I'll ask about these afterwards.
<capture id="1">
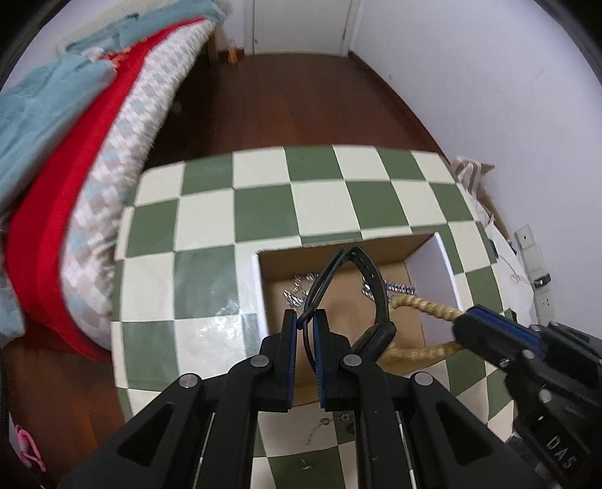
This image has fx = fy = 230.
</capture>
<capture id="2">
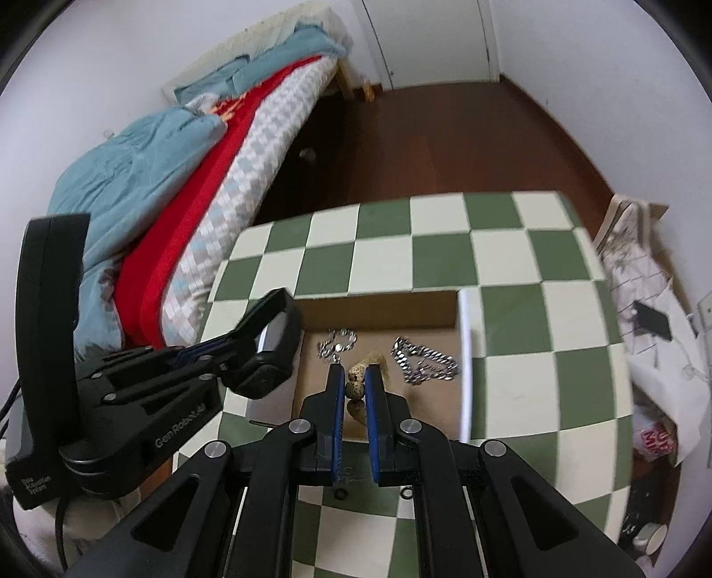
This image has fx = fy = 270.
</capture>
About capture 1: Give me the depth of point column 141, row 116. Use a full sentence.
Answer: The estimated depth of point column 141, row 116 from the camera is 35.3 cm.
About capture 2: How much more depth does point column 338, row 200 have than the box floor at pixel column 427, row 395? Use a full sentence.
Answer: Point column 338, row 200 is farther from the camera than the box floor at pixel column 427, row 395 by 87.4 cm.
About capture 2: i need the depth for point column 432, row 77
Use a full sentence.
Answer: Measured from the camera, point column 432, row 77 is 151.6 cm away.
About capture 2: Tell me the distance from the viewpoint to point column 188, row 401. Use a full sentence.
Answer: Point column 188, row 401 lies at roughly 9.7 cm from the camera.
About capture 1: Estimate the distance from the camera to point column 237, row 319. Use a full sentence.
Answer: Relative to the camera, point column 237, row 319 sits at a depth of 22.6 cm.
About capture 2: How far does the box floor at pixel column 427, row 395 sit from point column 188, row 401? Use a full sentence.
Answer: The vector from point column 188, row 401 to the box floor at pixel column 427, row 395 has a length of 21.1 cm.
